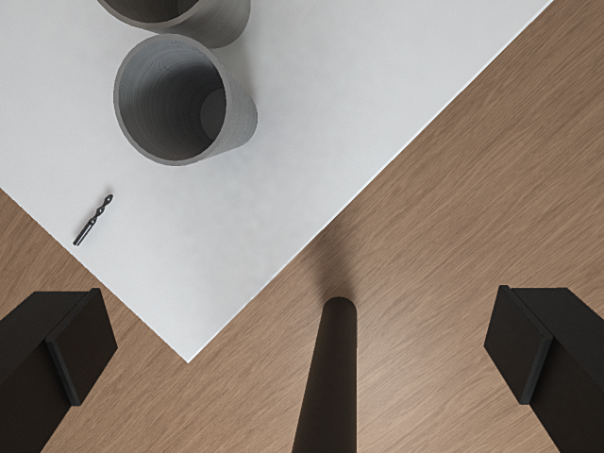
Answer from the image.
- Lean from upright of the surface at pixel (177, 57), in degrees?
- 7°.
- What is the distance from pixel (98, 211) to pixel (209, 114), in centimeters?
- 13.0 cm.
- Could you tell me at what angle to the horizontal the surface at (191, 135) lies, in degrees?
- 83°.
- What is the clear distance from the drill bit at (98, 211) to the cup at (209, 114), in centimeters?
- 9.7 cm.
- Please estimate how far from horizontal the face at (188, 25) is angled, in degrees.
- 82°.
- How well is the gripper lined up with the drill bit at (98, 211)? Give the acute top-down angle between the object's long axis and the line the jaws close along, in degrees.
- 47°.
